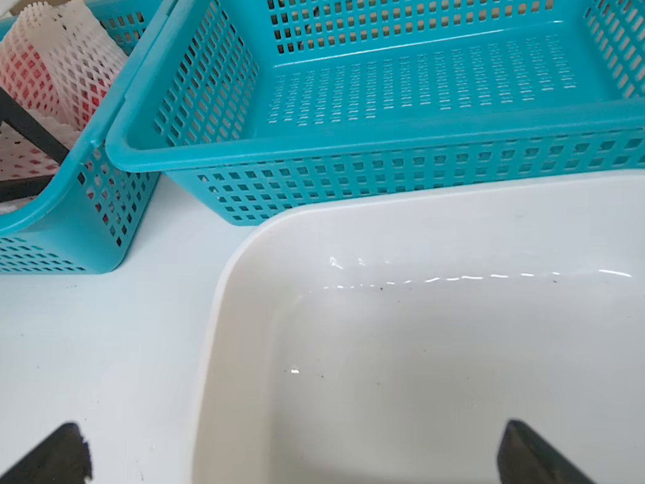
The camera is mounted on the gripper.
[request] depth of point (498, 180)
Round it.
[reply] Approximately 0.23 meters.
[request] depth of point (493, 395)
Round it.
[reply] Approximately 0.22 meters.
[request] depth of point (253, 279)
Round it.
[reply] Approximately 0.23 meters.
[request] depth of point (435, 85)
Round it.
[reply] Approximately 0.36 meters.
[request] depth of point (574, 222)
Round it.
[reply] Approximately 0.22 meters.
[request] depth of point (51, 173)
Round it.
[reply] Approximately 0.28 meters.
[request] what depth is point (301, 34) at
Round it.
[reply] Approximately 0.39 meters.
